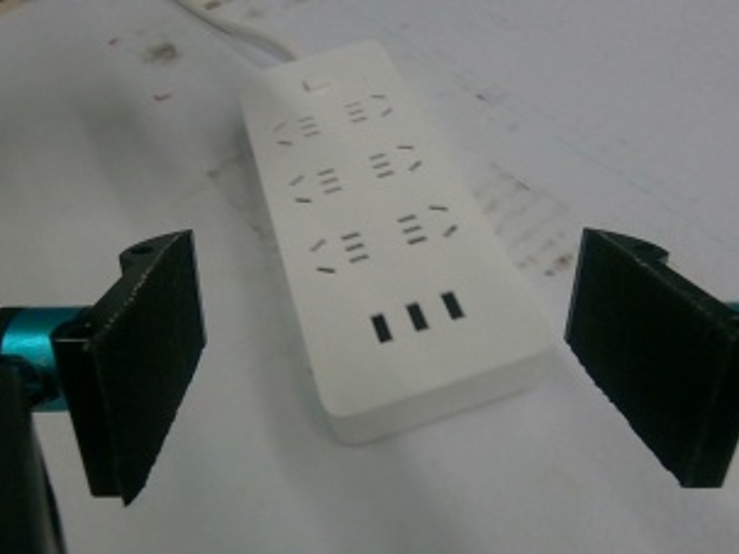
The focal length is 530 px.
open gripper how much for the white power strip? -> 3.3 in.
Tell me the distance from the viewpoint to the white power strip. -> 7.6 in.
